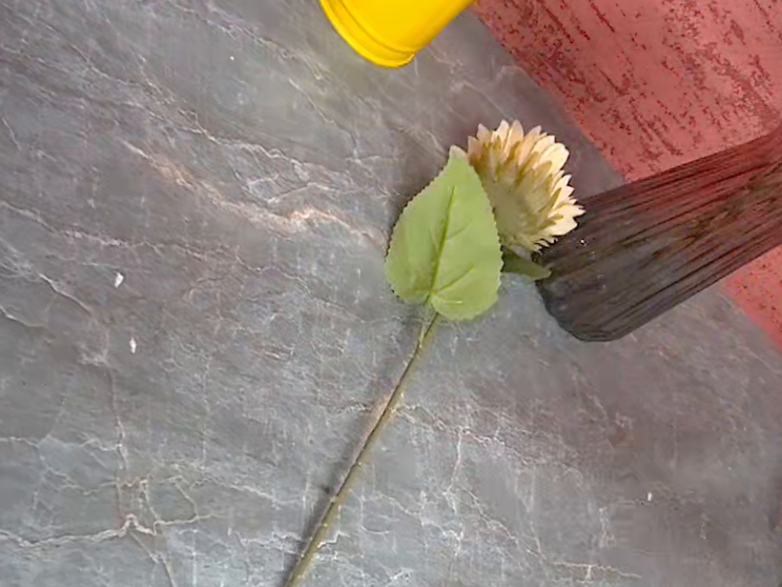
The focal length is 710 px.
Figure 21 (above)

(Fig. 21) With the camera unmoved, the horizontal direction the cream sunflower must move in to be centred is left.
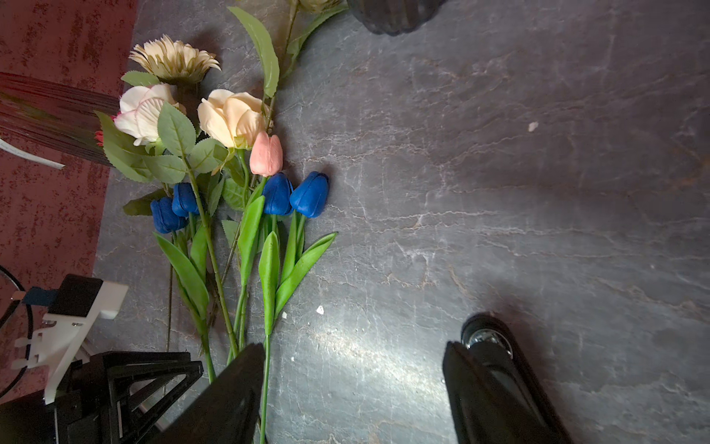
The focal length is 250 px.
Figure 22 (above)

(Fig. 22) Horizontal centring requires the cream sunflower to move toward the right.
